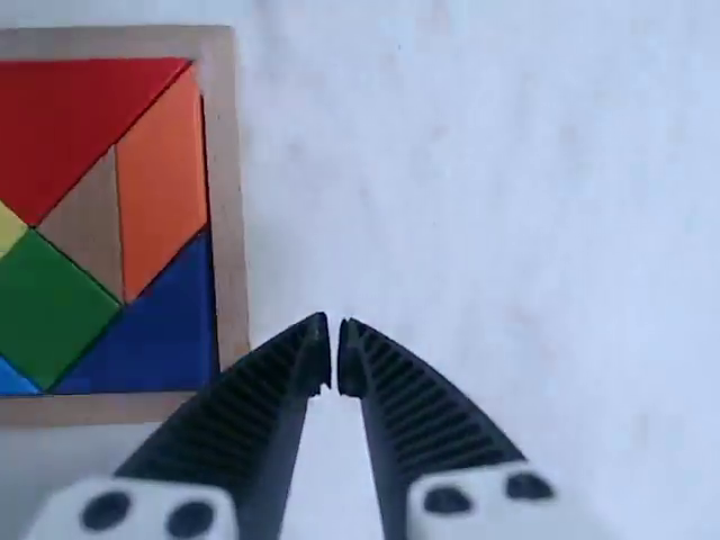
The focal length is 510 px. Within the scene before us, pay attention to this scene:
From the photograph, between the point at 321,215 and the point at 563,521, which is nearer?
the point at 563,521

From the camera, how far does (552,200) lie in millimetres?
164

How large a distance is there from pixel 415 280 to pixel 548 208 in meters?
0.049

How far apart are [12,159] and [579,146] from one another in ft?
0.573

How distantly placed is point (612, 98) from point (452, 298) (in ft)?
0.270

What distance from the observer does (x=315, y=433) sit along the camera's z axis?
0.539 feet

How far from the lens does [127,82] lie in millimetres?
151

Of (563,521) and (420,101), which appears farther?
(420,101)

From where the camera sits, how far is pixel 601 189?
0.164 metres

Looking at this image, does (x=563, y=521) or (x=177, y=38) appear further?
(x=177, y=38)

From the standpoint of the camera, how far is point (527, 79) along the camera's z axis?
0.536 feet

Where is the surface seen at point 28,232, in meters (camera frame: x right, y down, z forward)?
(-0.103, -0.011, 0.152)

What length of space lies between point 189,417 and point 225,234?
2.85 inches

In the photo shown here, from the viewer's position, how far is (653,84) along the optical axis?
0.164 metres

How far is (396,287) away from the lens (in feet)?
0.538

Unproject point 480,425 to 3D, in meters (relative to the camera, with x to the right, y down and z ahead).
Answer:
(0.020, 0.028, 0.093)

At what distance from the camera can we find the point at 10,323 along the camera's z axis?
15.4 cm

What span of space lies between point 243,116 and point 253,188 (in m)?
0.023

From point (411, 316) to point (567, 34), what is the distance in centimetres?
10.3

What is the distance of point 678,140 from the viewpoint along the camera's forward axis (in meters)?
0.164

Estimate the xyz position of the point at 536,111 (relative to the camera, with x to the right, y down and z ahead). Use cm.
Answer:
(5.3, -5.1, 16.4)
